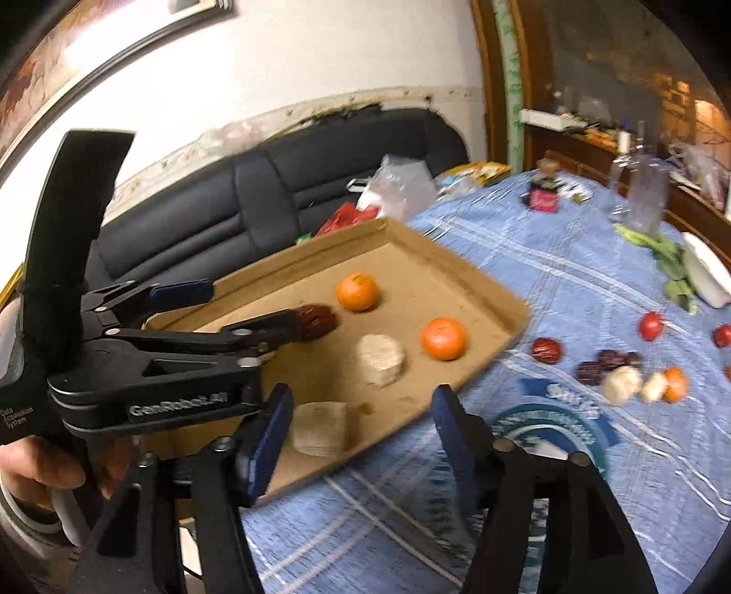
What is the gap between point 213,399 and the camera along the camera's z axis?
3.18 inches

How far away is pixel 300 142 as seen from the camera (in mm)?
923

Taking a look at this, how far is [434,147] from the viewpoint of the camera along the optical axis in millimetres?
1070

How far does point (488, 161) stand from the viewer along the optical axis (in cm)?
127.9

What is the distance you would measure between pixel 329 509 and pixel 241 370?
12.2cm

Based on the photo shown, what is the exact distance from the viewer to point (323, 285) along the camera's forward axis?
0.292m

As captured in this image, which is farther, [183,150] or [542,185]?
[183,150]

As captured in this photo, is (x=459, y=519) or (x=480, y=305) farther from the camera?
(x=480, y=305)

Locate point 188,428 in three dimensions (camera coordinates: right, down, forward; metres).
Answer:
(-0.141, 0.093, 0.184)

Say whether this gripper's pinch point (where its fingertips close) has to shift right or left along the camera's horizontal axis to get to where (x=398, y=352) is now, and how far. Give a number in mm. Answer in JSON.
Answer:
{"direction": "right", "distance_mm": 26}

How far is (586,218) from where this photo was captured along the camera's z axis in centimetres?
34.7

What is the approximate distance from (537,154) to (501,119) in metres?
0.338

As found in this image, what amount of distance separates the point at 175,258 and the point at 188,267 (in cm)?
7.1

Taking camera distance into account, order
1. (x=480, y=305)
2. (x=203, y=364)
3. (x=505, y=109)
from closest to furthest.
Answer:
(x=203, y=364) < (x=480, y=305) < (x=505, y=109)

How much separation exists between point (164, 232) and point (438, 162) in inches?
46.14

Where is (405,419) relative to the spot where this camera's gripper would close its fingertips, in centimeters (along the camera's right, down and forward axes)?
(2.6, 2.6, 3.0)

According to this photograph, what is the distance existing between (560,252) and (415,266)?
0.594ft

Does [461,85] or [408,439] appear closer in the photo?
[408,439]

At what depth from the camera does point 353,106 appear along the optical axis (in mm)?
1041

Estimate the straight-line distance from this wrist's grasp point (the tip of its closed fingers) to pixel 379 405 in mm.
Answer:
69

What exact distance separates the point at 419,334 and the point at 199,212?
97.5cm

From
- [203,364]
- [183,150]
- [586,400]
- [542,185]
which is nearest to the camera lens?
[203,364]

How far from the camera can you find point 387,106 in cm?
107.2

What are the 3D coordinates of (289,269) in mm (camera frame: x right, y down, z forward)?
(-77, -49, 293)

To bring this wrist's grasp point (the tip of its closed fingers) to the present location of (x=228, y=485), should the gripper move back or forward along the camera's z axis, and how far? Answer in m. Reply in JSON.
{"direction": "back", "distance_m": 0.069}

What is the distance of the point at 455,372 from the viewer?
0.666 feet

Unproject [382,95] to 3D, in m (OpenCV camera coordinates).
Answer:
(0.103, -1.064, 1.050)
